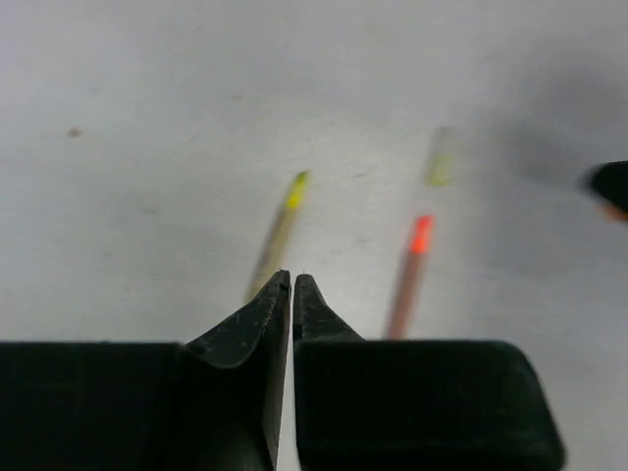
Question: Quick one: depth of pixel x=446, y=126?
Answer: 26.7 centimetres

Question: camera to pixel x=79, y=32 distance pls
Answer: 23.6 centimetres

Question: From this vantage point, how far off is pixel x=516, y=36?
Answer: 26.2 centimetres

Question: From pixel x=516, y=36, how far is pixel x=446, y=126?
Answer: 7.6 centimetres

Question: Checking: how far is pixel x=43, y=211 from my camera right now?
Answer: 25.1 centimetres

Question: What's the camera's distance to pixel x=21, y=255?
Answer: 25.4 centimetres

